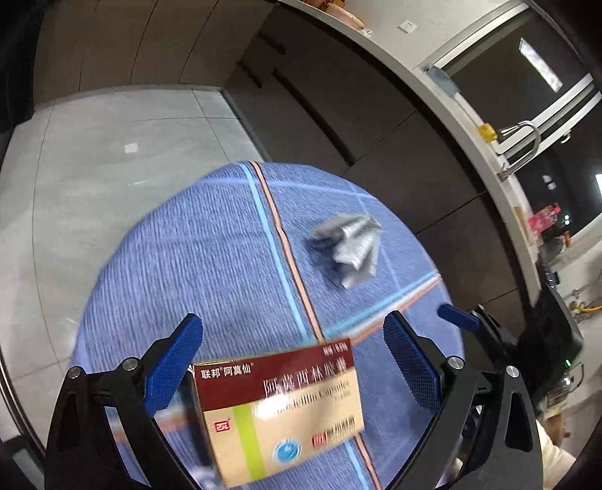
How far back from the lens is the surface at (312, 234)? 22.7 centimeters
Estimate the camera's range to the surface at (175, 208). 15.2 centimeters
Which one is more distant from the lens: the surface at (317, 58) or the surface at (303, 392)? The surface at (317, 58)
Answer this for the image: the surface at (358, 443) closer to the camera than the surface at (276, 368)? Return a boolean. False
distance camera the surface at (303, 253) 21.0 centimeters
